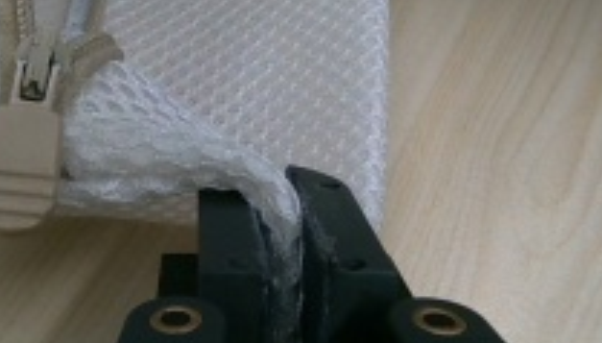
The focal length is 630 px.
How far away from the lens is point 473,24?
0.18 metres

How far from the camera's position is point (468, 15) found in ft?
0.58

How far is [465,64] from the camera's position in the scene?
6.70 inches

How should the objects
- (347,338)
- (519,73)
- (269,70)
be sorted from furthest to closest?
(519,73)
(269,70)
(347,338)

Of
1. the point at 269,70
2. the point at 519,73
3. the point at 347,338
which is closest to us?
the point at 347,338

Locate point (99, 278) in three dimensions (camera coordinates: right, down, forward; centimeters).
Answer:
(-4.2, 2.2, 12.4)

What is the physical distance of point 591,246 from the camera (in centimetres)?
15.4

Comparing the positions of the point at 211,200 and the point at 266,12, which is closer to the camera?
the point at 211,200

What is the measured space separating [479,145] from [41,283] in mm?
107

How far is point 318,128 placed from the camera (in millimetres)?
138

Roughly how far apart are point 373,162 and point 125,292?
5.9cm

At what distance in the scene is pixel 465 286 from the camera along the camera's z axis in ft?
0.47

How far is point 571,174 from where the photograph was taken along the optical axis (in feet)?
0.53

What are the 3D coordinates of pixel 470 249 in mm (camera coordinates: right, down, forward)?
(37, 18, 146)

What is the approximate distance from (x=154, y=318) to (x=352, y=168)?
74mm

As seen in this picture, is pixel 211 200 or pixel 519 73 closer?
pixel 211 200

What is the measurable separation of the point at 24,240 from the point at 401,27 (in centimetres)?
11.0

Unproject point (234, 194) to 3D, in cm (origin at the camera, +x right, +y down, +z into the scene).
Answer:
(-1.0, 0.3, 9.1)

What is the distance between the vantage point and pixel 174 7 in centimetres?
15.6

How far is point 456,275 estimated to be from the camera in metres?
0.14

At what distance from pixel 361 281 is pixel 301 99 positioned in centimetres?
7.3

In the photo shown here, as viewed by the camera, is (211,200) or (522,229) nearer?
(211,200)

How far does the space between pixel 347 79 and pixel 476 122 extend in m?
0.04
